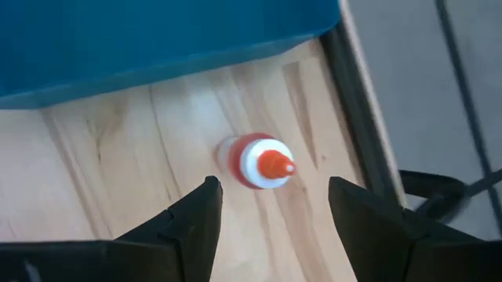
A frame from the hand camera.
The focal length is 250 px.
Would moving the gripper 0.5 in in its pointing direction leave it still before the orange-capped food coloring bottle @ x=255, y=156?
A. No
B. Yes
B
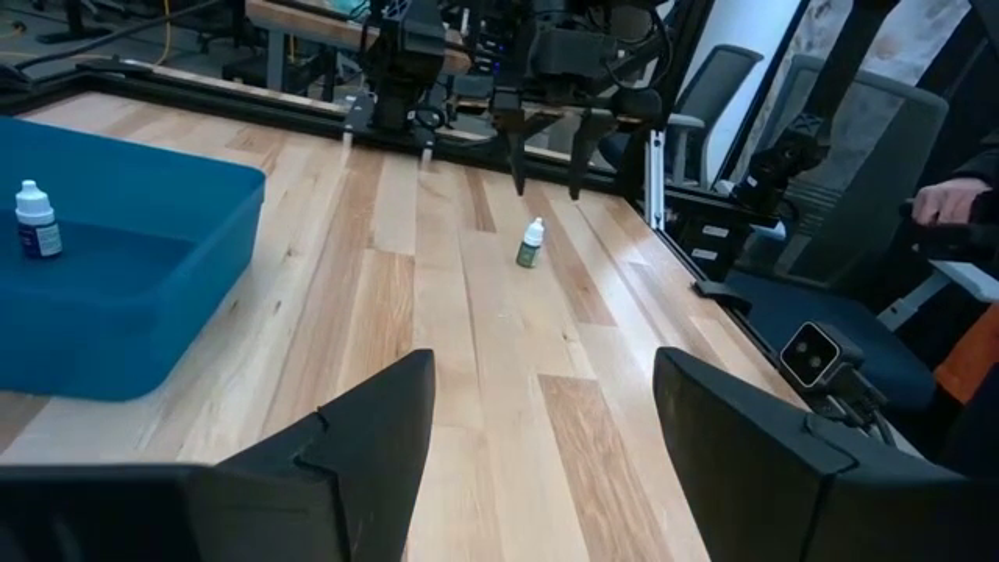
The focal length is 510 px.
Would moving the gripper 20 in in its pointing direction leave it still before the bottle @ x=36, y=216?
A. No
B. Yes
A
